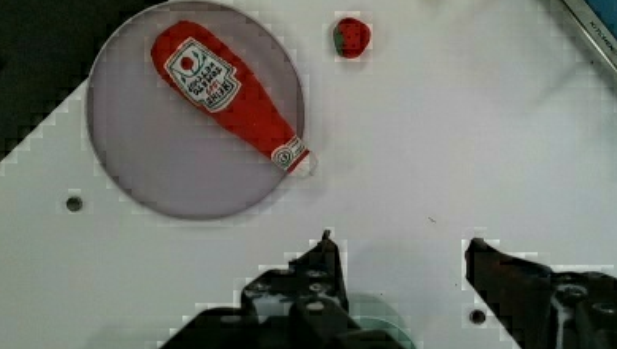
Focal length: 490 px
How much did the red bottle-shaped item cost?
The photo doesn't show a price, so I can't tell what it cost.
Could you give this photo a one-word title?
Ketchup
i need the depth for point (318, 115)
Estimated at 21.7 inches.
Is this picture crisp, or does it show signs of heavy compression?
It looks heavily compressed, with blocky artifacts visible around the edges of objects.
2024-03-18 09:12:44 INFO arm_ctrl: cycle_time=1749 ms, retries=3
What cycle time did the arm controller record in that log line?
The log line records a cycle time of 1749 ms.
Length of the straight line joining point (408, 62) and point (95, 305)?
Just about 17.3 inches.
